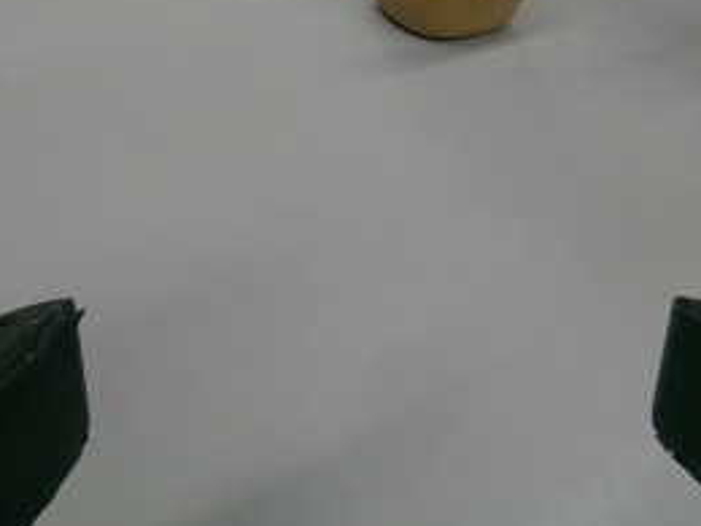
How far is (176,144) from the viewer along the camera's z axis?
0.749 feet

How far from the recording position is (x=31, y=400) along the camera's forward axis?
0.228ft

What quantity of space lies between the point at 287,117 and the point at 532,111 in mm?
119

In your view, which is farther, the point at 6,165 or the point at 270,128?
the point at 270,128

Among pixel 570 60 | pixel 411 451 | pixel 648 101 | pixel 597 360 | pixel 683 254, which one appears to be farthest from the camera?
pixel 570 60

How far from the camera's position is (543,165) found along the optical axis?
0.835 feet

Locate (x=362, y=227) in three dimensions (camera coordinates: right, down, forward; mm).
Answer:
(4, -12, 210)

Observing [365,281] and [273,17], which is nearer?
[365,281]

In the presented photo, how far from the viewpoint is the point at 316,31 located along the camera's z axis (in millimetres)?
316

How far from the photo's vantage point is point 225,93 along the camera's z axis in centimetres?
26.0

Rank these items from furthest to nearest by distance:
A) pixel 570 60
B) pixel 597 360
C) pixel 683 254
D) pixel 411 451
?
pixel 570 60, pixel 683 254, pixel 597 360, pixel 411 451

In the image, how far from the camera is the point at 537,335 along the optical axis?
18.6 centimetres

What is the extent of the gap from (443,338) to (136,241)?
0.103 metres

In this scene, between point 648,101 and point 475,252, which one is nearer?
point 475,252

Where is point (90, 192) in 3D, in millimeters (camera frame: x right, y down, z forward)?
(-92, -25, 201)

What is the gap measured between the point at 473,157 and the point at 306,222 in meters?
0.086

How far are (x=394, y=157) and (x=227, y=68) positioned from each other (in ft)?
0.314

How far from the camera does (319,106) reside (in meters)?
0.263

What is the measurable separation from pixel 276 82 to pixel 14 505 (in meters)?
0.235

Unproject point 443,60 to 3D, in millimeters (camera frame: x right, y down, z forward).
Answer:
(48, -105, 312)

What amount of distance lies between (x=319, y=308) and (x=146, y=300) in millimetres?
52

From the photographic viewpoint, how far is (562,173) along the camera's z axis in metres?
0.252

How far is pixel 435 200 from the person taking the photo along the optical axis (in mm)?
227
